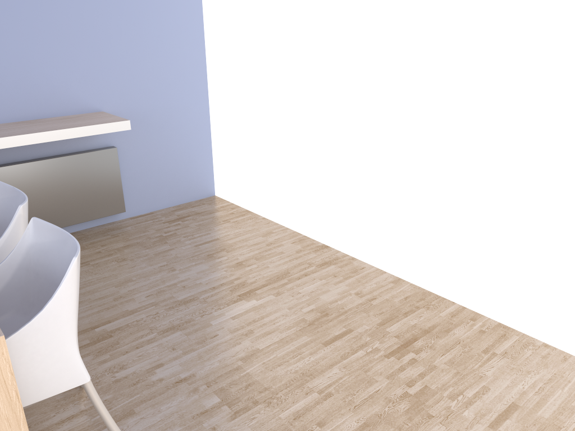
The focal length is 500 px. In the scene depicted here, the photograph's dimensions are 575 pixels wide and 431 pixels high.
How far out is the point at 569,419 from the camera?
1.90m

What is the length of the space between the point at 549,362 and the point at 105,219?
3062 millimetres

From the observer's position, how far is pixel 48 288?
179cm

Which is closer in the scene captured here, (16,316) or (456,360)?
(16,316)

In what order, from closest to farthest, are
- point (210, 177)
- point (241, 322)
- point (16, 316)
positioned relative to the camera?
point (16, 316), point (241, 322), point (210, 177)

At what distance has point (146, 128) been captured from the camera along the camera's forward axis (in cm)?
381

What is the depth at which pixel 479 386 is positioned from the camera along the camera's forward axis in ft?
6.83

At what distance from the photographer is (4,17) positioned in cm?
302

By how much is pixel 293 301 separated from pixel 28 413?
52.8 inches

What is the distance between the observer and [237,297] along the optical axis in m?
2.77

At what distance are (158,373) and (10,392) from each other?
0.94 meters

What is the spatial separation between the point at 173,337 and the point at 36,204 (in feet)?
5.30

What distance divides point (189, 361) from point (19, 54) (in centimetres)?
225

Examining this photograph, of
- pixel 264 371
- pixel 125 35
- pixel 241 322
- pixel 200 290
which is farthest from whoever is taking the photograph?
pixel 125 35

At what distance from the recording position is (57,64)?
3.28 m

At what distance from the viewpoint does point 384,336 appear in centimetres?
242

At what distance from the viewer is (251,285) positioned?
2896mm

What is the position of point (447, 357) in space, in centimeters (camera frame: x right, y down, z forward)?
(72, 65, 226)

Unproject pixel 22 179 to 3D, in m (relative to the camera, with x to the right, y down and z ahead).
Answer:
(-1.73, -0.24, 3.26)

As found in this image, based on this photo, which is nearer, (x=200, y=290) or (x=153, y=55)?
(x=200, y=290)

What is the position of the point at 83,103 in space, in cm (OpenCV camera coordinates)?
(-142, -78, 345)

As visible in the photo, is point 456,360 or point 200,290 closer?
point 456,360

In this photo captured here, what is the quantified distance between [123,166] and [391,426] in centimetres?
275
